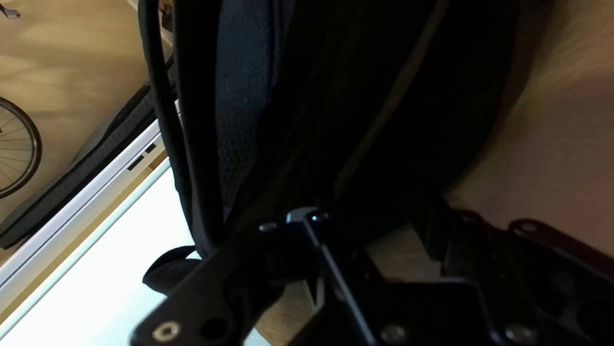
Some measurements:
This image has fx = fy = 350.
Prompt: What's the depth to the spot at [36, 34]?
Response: 1.97 m.

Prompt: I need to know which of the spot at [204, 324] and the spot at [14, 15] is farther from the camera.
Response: The spot at [14, 15].

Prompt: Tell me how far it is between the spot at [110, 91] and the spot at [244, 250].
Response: 2.52 m.

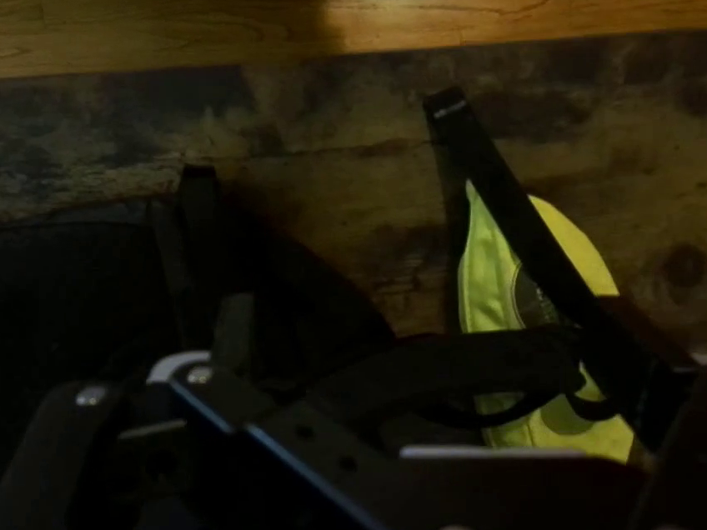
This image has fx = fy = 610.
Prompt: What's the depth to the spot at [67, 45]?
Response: 0.31 m.

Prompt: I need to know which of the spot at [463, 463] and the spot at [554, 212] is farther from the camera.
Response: The spot at [554, 212].

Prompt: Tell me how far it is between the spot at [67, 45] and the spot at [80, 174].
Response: 0.07 m.

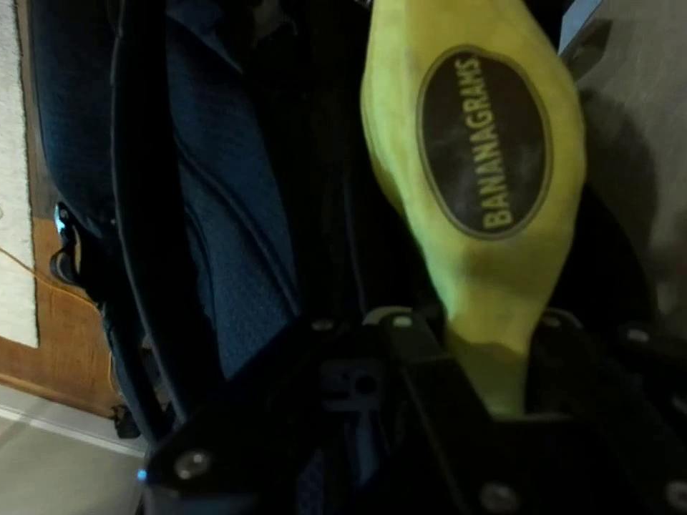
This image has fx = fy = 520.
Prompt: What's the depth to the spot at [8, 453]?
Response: 2.14 m.

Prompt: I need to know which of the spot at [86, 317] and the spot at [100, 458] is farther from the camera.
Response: The spot at [100, 458].

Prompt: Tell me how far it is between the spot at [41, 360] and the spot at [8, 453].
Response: 0.40 m.

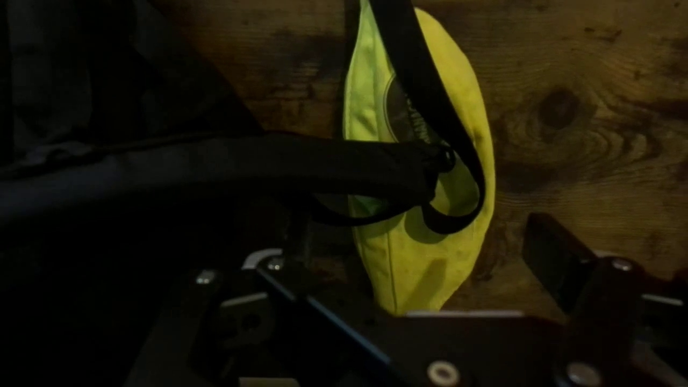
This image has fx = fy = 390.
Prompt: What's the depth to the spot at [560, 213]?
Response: 0.27 m.

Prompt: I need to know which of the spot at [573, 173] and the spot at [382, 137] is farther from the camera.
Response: The spot at [573, 173].

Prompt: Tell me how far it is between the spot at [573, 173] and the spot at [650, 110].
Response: 0.06 m.

